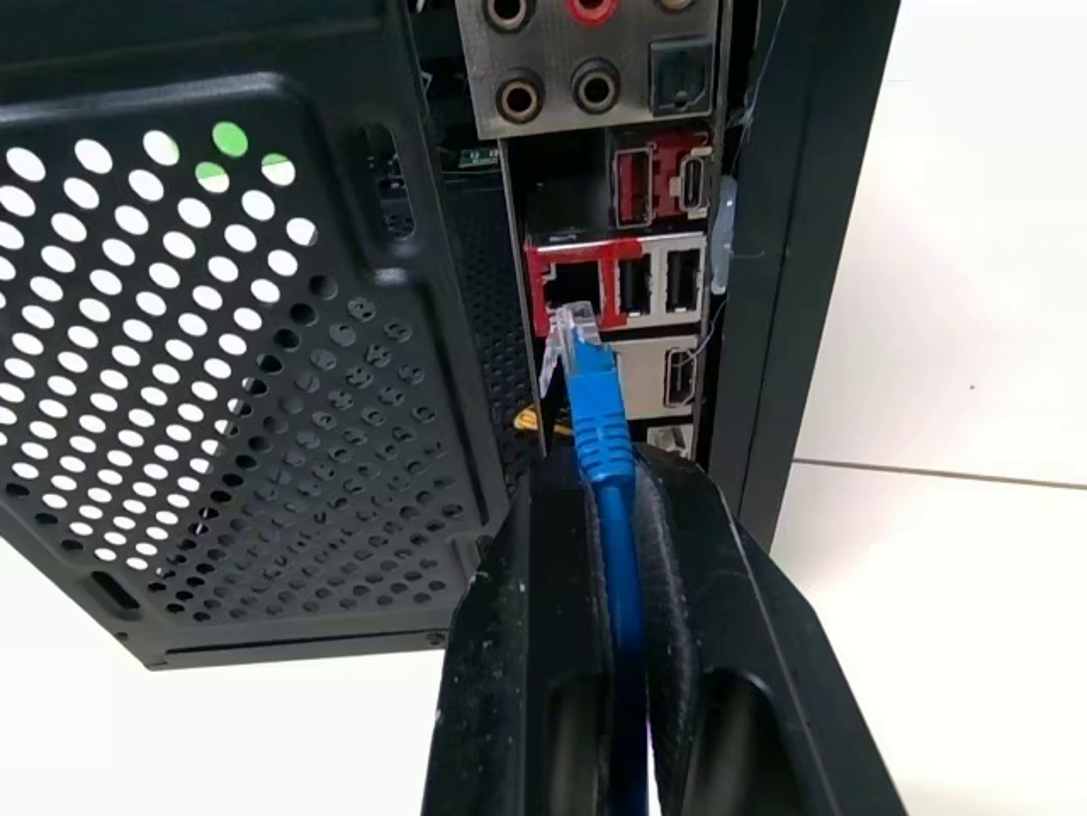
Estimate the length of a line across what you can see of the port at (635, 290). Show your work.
Physical size ≈ 1.0 cm
Endpoints: (635, 259), (635, 315)
Size in pixels = 315 - 259 = 56 px
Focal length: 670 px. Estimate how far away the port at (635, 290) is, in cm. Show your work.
Depth = focal length × physical size / size in pixels = 670 × 1.0 / 56 = 12.0 cm
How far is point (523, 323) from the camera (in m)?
0.125
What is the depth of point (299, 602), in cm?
18.6
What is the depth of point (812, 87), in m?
0.091
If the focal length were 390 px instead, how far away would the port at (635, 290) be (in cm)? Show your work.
Depth = focal length × physical size / size in pixels = 390 × 1.0 / 56 = 7.0 cm
